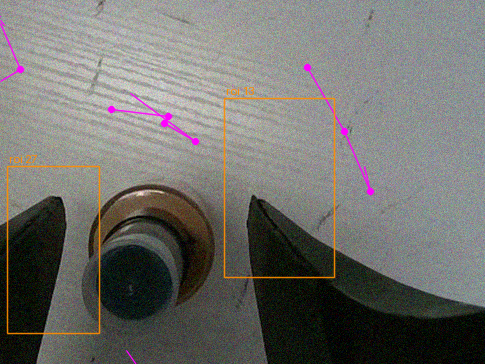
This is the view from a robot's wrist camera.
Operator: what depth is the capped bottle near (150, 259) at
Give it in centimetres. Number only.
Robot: 9.1
